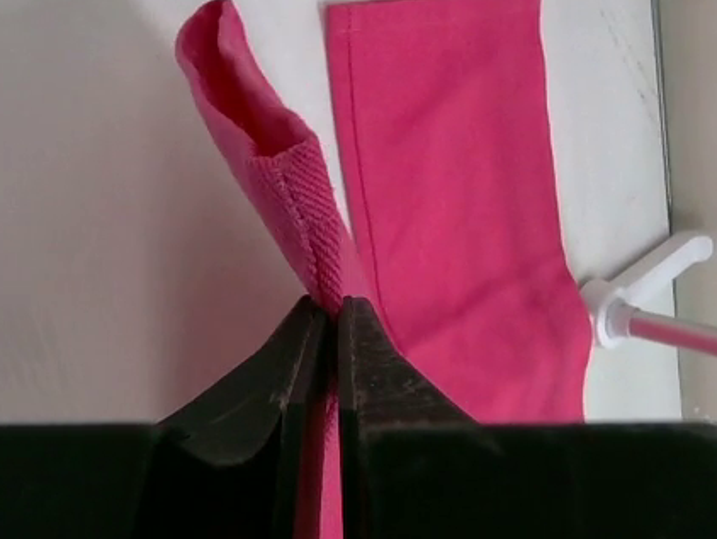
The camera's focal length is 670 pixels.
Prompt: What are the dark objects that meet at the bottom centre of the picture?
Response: They are the jaws of a gripper.

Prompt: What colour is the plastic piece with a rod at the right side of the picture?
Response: The plastic piece is white.

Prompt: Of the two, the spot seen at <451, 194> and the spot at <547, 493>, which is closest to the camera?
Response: the spot at <547, 493>

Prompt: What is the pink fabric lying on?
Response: A pale, flat surface

